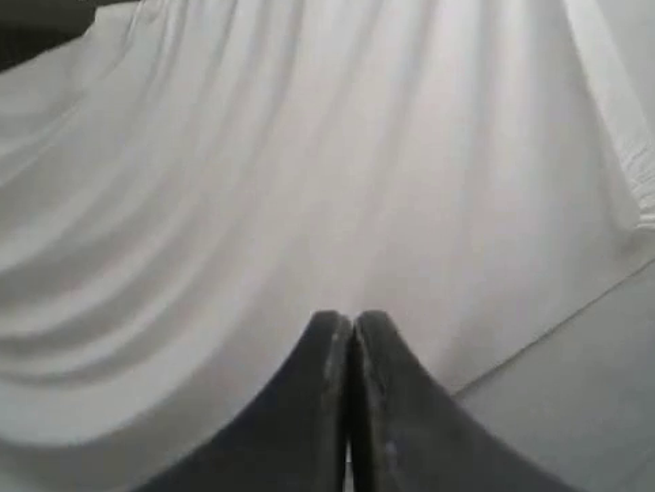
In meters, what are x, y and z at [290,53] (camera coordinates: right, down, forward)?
(-0.067, -0.347, 1.192)

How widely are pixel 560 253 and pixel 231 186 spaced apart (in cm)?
59.3

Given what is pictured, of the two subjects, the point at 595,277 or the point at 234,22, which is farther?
the point at 234,22

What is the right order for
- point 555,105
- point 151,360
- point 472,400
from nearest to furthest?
point 555,105 → point 472,400 → point 151,360

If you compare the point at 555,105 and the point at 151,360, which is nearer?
the point at 555,105

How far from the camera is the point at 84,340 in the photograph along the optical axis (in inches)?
54.06

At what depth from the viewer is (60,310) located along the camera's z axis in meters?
1.373

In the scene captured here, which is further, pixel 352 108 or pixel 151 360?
pixel 151 360

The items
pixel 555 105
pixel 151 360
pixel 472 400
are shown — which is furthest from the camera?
pixel 151 360

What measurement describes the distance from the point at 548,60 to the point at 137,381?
3.147 feet

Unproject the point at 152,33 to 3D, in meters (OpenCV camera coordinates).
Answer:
(-0.324, -0.395, 1.234)

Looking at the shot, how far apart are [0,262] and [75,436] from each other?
1.260 feet

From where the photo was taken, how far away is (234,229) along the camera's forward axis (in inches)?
49.61

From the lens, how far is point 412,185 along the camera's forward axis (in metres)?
1.135

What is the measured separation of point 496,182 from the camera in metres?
1.073

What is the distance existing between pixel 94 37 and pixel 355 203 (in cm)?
59.7

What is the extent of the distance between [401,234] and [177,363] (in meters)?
0.509

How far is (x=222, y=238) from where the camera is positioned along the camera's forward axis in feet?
4.159

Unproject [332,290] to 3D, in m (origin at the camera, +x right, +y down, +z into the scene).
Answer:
(0.009, 0.079, 1.215)

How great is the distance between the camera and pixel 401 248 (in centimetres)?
115.5

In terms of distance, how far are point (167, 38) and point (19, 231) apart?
1.665 feet

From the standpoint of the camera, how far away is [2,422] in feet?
4.809

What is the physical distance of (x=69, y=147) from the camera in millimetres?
1315
